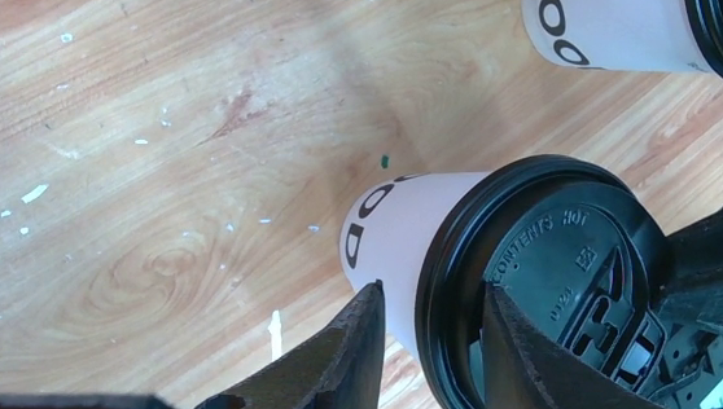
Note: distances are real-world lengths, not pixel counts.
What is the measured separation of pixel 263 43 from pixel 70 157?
8.1cm

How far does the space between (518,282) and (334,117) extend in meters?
0.125

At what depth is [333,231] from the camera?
25.2cm

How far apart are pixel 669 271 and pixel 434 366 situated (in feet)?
0.275

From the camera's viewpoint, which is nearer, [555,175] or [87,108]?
[555,175]

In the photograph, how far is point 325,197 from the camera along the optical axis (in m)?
0.248

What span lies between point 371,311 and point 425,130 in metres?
0.155

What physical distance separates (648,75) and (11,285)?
325mm

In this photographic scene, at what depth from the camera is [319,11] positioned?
0.781 feet

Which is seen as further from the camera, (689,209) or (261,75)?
(689,209)

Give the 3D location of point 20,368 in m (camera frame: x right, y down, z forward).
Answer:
(-0.120, 0.059, 0.213)

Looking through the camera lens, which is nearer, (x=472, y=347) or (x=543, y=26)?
(x=472, y=347)

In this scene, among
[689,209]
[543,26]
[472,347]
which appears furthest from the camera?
[689,209]

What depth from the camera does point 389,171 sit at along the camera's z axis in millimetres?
259

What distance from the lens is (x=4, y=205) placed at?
0.675 ft

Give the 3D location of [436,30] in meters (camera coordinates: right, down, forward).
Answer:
(0.035, -0.080, 0.259)

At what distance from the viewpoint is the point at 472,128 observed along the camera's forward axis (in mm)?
272

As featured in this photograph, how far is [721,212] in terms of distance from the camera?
156mm

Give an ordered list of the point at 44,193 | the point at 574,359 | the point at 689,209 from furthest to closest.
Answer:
the point at 689,209, the point at 44,193, the point at 574,359

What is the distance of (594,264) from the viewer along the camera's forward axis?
0.159m

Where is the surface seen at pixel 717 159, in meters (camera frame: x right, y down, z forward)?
(0.240, -0.031, 0.349)

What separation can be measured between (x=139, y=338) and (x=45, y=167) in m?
0.071

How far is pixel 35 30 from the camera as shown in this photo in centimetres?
20.4
